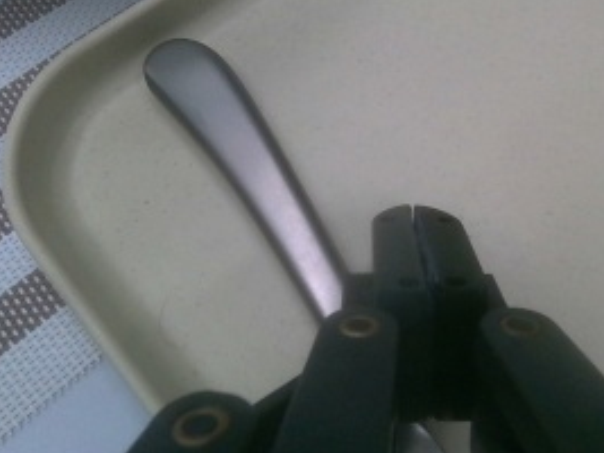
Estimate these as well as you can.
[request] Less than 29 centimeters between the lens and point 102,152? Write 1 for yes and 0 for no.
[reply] 1
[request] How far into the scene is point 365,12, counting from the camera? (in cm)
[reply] ~13.0 centimeters
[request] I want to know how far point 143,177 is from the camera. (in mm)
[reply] ~122 millimeters
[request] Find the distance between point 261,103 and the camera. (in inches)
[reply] ~4.9 inches
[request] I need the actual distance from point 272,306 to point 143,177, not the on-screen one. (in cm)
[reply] ~4.4 centimeters
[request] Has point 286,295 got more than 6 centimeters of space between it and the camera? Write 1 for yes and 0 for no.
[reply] 1
